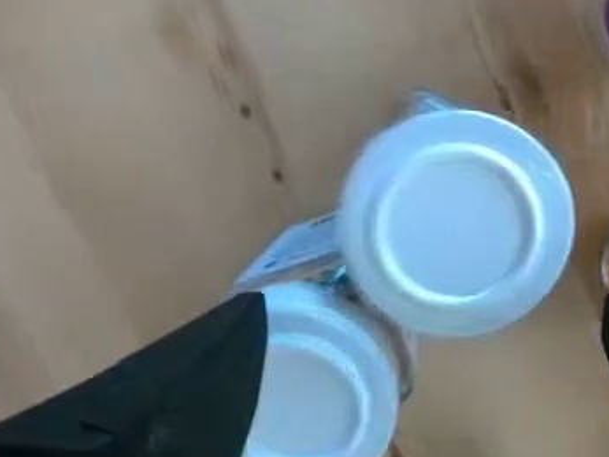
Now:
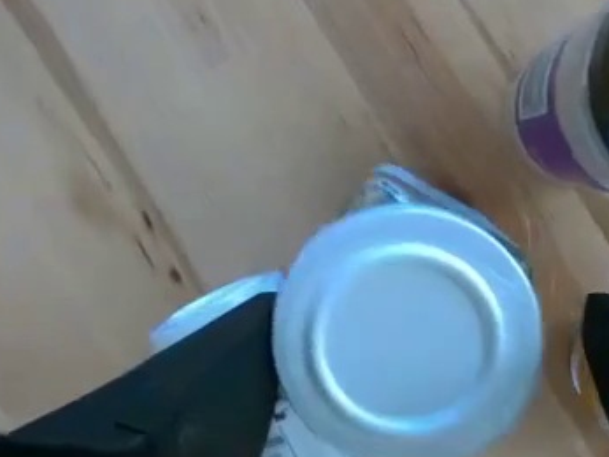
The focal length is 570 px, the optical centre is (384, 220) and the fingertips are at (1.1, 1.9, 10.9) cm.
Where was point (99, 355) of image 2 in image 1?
[176, 196]
